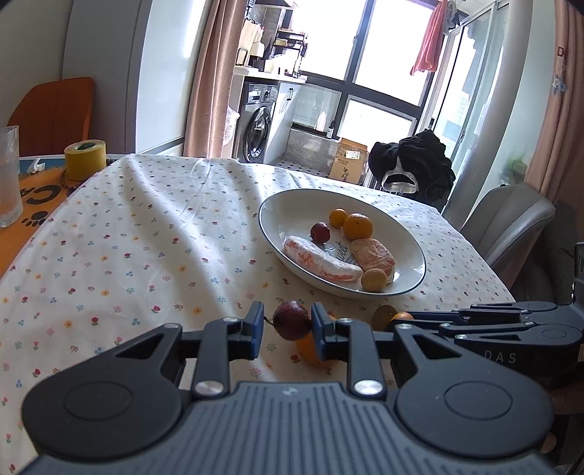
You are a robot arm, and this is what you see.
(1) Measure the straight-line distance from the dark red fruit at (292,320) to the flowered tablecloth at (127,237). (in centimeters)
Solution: Roughly 23.1 cm.
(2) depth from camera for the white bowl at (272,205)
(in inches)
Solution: 13.0 in.
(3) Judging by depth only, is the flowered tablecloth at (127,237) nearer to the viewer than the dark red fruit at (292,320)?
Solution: no
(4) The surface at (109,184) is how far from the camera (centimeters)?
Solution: 34.0 cm from the camera.
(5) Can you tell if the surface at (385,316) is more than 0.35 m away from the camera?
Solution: no
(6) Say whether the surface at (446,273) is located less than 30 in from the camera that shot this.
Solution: yes
